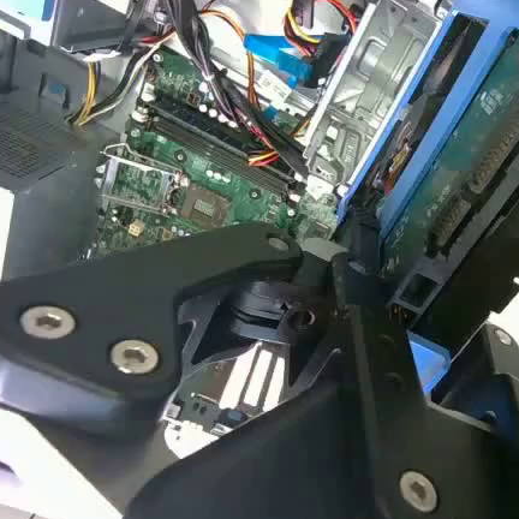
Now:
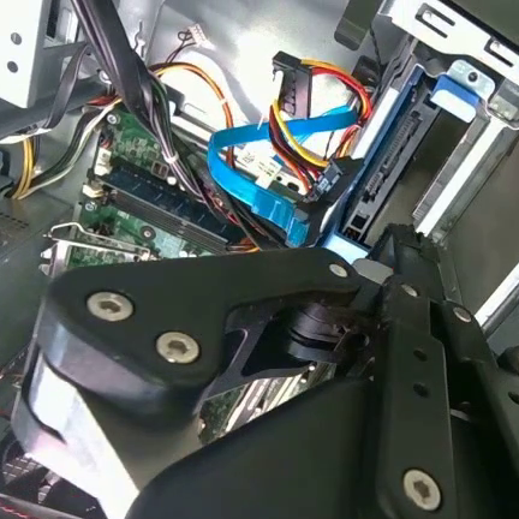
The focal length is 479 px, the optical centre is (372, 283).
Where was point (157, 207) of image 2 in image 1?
[192, 128]
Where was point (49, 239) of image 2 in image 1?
[104, 156]
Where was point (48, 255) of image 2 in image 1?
[102, 170]
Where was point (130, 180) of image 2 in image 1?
[170, 107]
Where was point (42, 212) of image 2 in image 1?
[97, 136]
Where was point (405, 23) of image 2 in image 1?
out of view
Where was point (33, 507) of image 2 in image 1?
hidden
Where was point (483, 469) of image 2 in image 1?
on the gripper
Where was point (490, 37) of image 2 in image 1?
out of view
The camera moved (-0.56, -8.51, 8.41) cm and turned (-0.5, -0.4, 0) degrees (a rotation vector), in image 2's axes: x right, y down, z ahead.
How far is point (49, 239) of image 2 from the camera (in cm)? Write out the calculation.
Match in image 1: (104, 156)
Lens distortion: small
With the camera's turn undone = (104, 156) rotated by (0.5, 0.4, 0) degrees = (108, 152)
Parallax in y = 152 − 239 = -87 px
Pixels from centre = 152 − 283 = -131 px
Depth = (focal length × move down − pixels from centre × move ahead) ÷ parallax = (479 × (-8.51) − (-131) × 8.41) ÷ (-87) = (-4076.29 − (-1101.71)) ÷ (-87) = -2974.58 ÷ (-87) = 34.2 cm
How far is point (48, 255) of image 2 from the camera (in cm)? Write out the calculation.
Match in image 1: (102, 170)
Lens distortion: small
With the camera's turn undone = (102, 170) rotated by (0.5, 0.4, 0) degrees = (106, 166)
Parallax in y = 166 − 255 = -89 px
Pixels from centre = 166 − 283 = -117 px
Depth = (focal length × move down − pixels from centre × move ahead) ÷ parallax = (479 × (-8.51) − (-117) × 8.41) ÷ (-89) = (-4076.29 − (-983.97)) ÷ (-89) = -3092.32 ÷ (-89) = 34.7 cm
